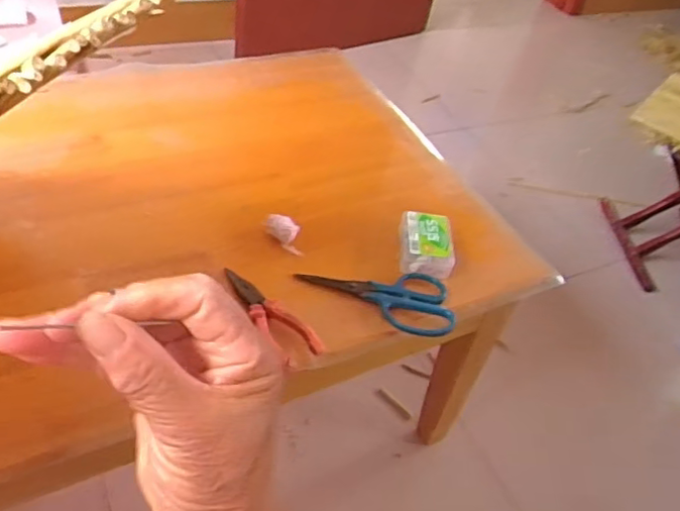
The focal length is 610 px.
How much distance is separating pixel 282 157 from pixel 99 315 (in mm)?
654

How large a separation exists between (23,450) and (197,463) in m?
0.40

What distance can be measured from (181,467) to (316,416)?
98.6 centimetres

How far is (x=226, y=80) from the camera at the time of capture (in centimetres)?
94.0

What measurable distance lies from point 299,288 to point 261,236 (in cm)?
7.8

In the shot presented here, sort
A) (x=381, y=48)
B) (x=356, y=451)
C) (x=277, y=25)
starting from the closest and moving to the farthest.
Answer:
1. (x=356, y=451)
2. (x=277, y=25)
3. (x=381, y=48)

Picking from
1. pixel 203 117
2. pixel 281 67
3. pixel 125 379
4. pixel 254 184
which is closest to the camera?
pixel 125 379

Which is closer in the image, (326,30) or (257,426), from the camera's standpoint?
(257,426)

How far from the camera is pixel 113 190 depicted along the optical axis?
0.74 metres

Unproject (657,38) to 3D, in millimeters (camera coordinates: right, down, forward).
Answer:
(1209, -824, 2336)

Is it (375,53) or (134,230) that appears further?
(375,53)

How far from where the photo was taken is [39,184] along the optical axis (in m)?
0.73

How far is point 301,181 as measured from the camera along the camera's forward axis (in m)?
0.82

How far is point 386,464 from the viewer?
3.698ft

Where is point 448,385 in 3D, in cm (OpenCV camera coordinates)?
(15.5, 18.6, 87.8)

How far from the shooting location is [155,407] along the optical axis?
22.6cm

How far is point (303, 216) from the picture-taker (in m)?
0.78

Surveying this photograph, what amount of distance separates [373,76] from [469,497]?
1.47 m

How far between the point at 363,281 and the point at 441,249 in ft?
0.33

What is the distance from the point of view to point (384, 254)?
72.1 centimetres

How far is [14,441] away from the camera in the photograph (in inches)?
21.40

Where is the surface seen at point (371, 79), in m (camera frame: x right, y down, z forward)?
(0.109, -0.604, 2.104)

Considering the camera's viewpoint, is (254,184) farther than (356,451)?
No
